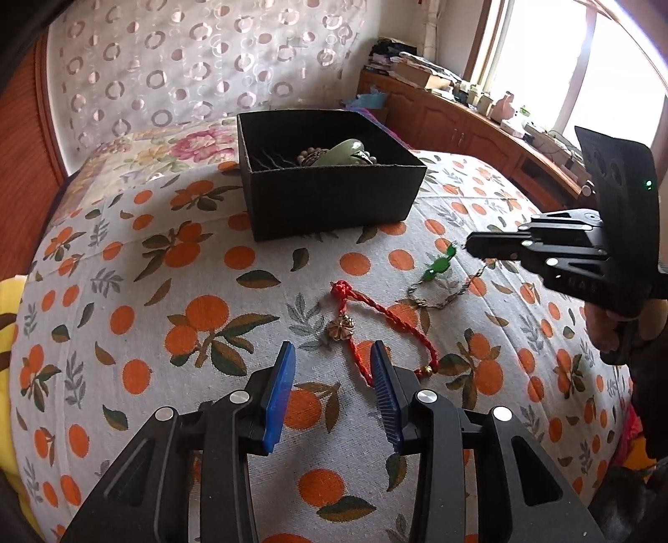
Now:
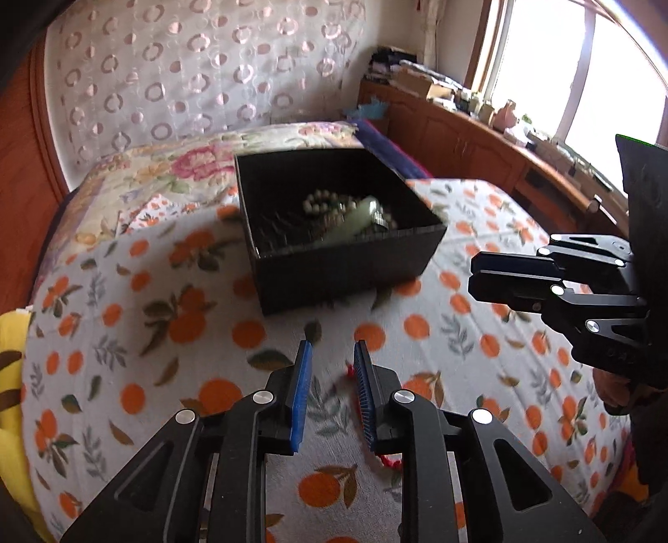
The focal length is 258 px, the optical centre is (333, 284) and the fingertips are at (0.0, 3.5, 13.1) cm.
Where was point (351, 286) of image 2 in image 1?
[339, 222]
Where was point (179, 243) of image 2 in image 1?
[181, 191]
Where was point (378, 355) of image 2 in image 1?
[363, 279]
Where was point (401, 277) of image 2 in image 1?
[387, 219]
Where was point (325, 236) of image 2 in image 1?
[315, 163]
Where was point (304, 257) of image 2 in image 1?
[295, 177]
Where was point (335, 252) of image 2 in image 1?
[323, 178]
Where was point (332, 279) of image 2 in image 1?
[321, 208]
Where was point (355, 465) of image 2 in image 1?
[338, 383]
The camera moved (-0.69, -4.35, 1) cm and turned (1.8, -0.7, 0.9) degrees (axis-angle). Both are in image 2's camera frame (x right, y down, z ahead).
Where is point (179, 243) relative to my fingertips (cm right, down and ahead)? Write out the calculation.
Same point in image 1: (181, 191)
Lens distortion: too large to triangulate
Depth ≈ 19.4 cm
Right of the camera ≈ -13.5 cm
Down from the camera ≈ -3.6 cm
From the fingertips = (right, down, depth) - fingertips = (-13.5, -3.6, 19.4) - (0.0, 3.5, 13.1) = (-13.5, -7.1, 6.3) cm
Between the fingers? no
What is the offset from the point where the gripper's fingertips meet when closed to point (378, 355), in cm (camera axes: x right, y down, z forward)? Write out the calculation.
Same point in image 1: (363, 279)
Lens distortion: small
Corrected for the turn = (363, 279) rotated by (-1.8, 0.7, -0.9) degrees = (366, 287)
Parallax in y = 287 - 355 = -68 px
Pixels from centre = 287 - 284 = 3 px
Depth = (focal length × move down - pixels from centre × move ahead) / parallax = (258 × (-4.35) - 3 × 1) / (-68) = (-1122.3 - 3) / (-68) = -1125.3 / (-68) = 16.5 cm
Right of the camera ≈ 3.0 cm
Down from the camera ≈ 4.7 cm
From the fingertips = (right, down, depth) - fingertips = (3.0, 4.7, 16.5) - (0.0, 3.5, 13.1) = (3.0, 1.2, 3.4) cm
Between the fingers? no
